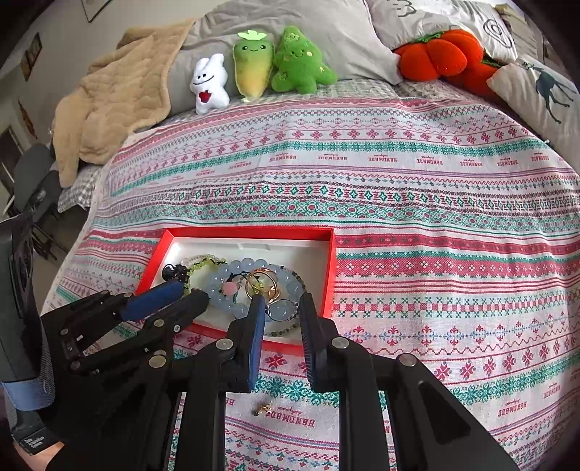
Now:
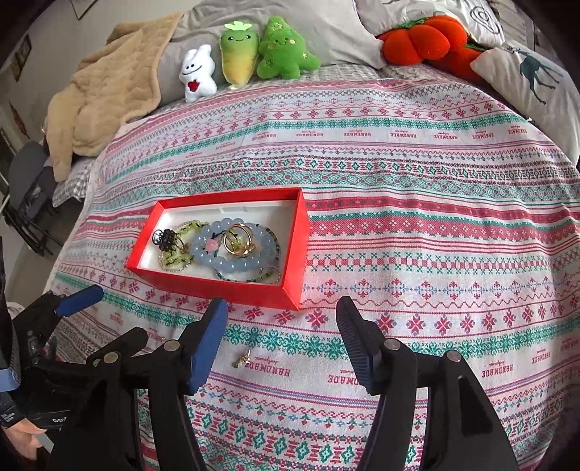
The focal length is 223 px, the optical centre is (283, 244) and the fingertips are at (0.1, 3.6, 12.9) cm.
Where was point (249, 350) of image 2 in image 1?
[271, 400]
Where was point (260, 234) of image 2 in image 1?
[286, 279]
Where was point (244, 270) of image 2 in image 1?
[269, 320]
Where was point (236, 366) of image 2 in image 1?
[256, 414]
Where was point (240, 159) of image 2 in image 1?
[257, 183]
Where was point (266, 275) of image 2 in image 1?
[293, 327]
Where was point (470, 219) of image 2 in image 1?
[497, 256]
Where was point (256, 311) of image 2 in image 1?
[278, 359]
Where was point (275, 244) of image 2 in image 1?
[303, 291]
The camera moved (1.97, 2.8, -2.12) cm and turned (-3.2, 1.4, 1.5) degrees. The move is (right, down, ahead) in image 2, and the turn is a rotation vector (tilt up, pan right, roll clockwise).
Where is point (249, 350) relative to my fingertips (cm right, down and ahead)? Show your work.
Match in image 1: (271, 400)
Lens distortion: too large to triangulate
Depth: about 18.3 cm
Right of the camera: about -3.1 cm
Down from the camera: about 9.6 cm
From the fingertips = (right, down, depth) - fingertips = (-3.1, 9.6, 18.3) - (0.1, 3.6, 12.9) = (-3.2, 6.0, 5.4) cm
Between the fingers? no
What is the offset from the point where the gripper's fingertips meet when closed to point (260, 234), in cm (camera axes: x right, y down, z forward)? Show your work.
Match in image 1: (286, 279)
Lens distortion: small
With the camera's turn undone = (286, 279) rotated by (3.2, -1.4, -1.5) degrees = (281, 266)
Disparity in y = 266 - 234 = 32 px
Pixels from centre = 266 - 244 = 22 px
Depth = (focal length * move down - pixels from centre * move ahead) / disparity = (223 * 2.8 - 22 * (-2.12)) / 32 = (624.4 - (-46.64)) / 32 = 671.04 / 32 = 21.0 cm
Right of the camera = (x - centre x) * depth / focal length = (260 - 283) * 21.0 / 223 = -2.2 cm
Down from the camera = (y - centre y) * depth / focal length = (234 - 244) * 21.0 / 223 = -0.9 cm
From the fingertips = (right, down, depth) - fingertips = (-2.2, -0.9, 21.0) - (0.1, 3.6, 12.9) = (-2.3, -4.5, 8.1) cm
Between the fingers? no
